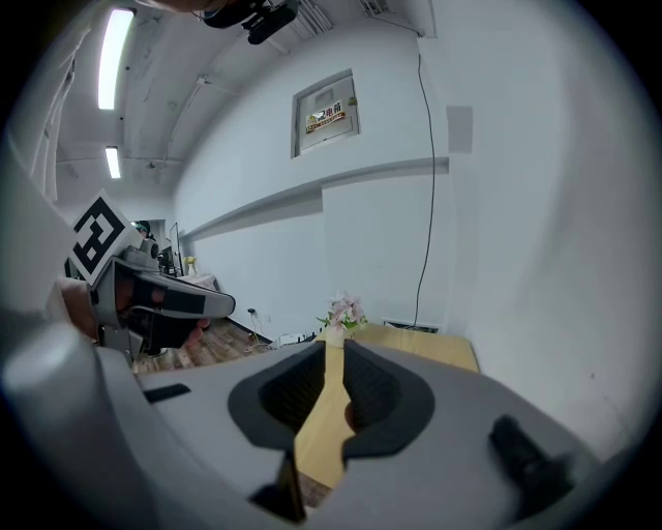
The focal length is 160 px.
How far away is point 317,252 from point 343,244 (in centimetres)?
27.9

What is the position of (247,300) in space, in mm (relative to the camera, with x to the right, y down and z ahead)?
(-1003, 428, 1698)

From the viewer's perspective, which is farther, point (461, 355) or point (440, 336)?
point (440, 336)

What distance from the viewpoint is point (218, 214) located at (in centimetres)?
147.1

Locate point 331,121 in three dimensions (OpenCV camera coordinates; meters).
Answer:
(-0.005, -0.856, 0.742)

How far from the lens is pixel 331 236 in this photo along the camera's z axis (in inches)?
34.86

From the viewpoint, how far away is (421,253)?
2.190 feet

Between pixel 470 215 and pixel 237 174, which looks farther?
pixel 237 174

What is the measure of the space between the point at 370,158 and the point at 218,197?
5.460ft

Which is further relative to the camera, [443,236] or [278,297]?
[278,297]

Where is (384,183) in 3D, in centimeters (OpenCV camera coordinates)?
(25.2, -39.3, 69.0)

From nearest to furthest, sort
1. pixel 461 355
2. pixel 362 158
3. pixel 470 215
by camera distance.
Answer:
pixel 461 355, pixel 470 215, pixel 362 158

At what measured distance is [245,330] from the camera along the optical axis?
6.234ft

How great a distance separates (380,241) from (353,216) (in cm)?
19.3

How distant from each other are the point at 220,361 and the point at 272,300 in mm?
946

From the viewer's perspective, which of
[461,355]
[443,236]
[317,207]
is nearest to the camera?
[461,355]

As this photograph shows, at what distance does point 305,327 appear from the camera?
50.54 inches

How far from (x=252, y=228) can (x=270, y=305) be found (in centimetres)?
78.5

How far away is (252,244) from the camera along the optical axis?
1.44 m

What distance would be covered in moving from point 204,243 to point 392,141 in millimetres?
2938

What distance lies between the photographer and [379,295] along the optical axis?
0.81m

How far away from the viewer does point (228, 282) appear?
190.0 cm

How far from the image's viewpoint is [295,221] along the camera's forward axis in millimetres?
1124
